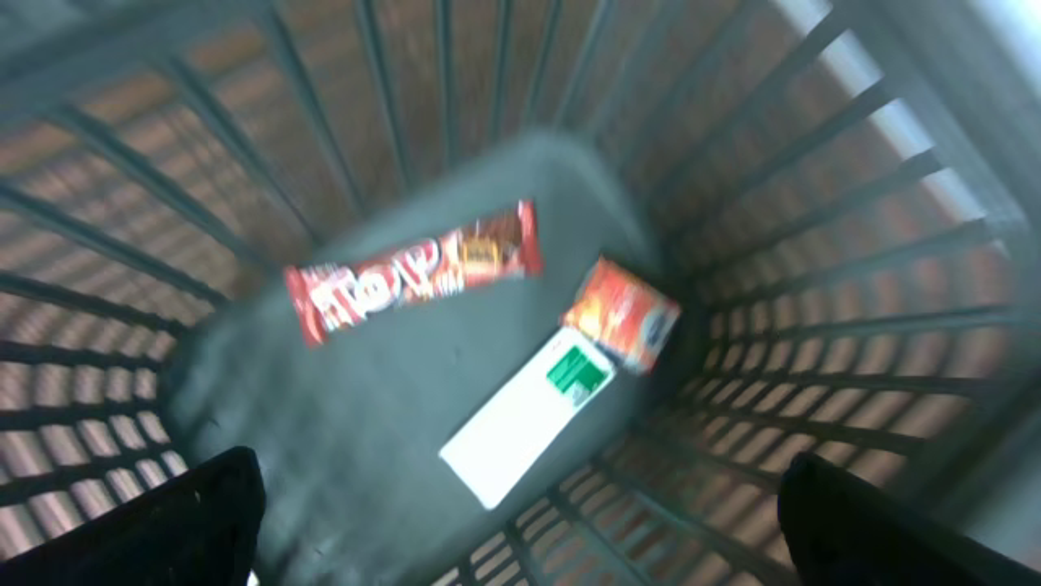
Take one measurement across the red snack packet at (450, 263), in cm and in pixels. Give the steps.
Physical size ~ 17.8 cm
Edge pixels: (295, 308), (536, 239)
Size in the image = sqrt((536 - 295)**2 + (308 - 239)**2) = 251 px
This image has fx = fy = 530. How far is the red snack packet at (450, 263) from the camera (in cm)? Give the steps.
Depth = focal length * physical size / size in the image = 530 * 17.8 / 251 = 37.6 cm
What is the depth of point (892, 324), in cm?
25.2
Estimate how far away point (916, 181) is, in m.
0.215
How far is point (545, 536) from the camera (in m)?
0.306
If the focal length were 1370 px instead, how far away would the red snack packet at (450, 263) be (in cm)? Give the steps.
Depth = focal length * physical size / size in the image = 1370 * 17.8 / 251 = 97.2 cm
